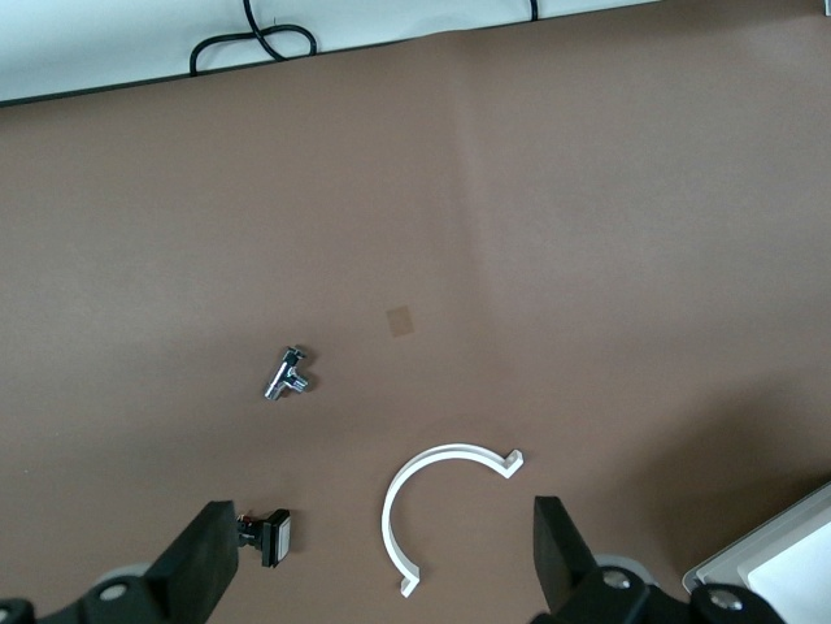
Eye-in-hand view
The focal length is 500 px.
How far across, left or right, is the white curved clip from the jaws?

Right: 10.2cm.

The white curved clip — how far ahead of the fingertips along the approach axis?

35.8cm.

